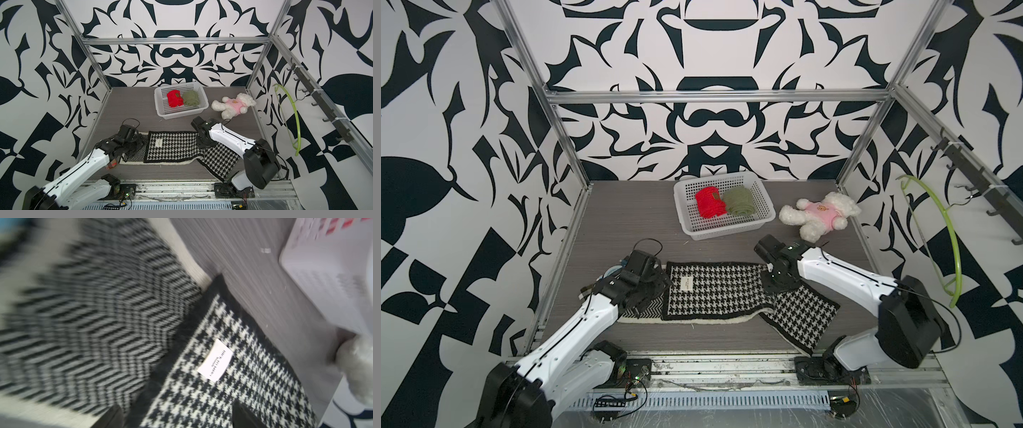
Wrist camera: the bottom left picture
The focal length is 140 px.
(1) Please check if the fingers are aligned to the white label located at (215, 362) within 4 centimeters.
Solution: Nope
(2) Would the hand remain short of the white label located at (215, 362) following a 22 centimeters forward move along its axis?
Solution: Nope
